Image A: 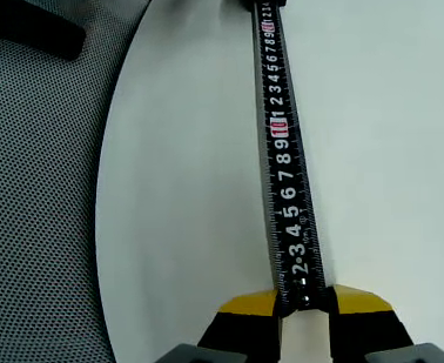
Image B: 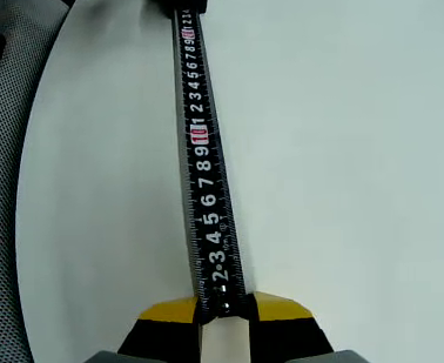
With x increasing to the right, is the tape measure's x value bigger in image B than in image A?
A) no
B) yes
A
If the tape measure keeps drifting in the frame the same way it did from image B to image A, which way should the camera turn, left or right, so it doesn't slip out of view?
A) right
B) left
A
